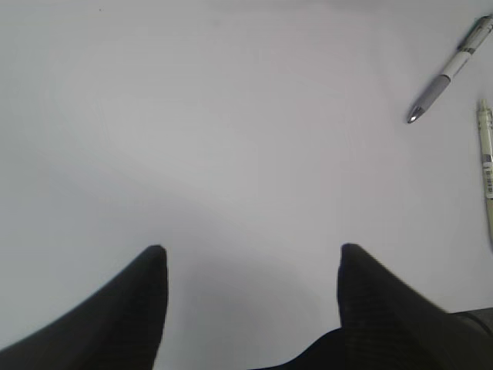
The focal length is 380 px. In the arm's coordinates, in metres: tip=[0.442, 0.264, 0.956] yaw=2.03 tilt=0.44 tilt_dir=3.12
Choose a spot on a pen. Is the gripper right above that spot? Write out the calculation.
Pen: at (481, 28)
Spot straight below the gripper: (200, 217)
Offset right in the image: about 0.252 m
Offset up in the image: about 0.169 m
Image right, in the arm's axes = (cos(yaw), sin(yaw)) = (cos(2.03), sin(2.03)) = (-0.443, 0.896)
Image up, in the arm's axes = (-sin(yaw), cos(yaw)) = (-0.896, -0.443)
Move = offset right * image right + offset up * image up = 0.252 * (-0.443, 0.896) + 0.169 * (-0.896, -0.443) = (-0.263, 0.151) m
New position = tip + move = (0.442, 0.264) + (-0.263, 0.151) = (0.179, 0.415) m
Length of the move = sqrt((-0.263)^2 + 0.151^2) = 0.303 m
Lined up (within 0.02 m)? 0.303 >= 0.02, so no
